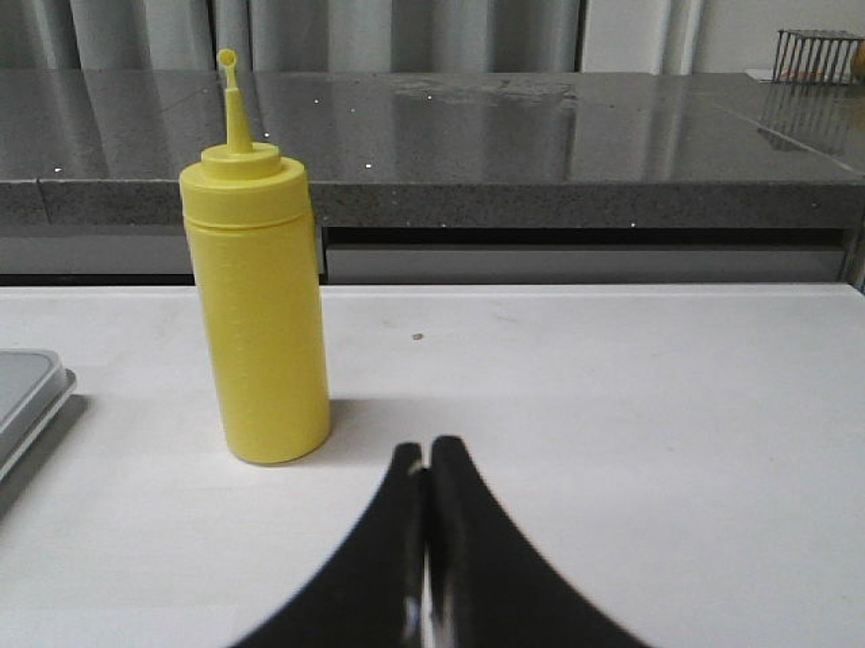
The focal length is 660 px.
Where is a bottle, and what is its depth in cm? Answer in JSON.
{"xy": [248, 209], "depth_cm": 30.9}
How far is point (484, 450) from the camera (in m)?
0.393
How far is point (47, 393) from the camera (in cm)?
39.3
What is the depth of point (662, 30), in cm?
103.8
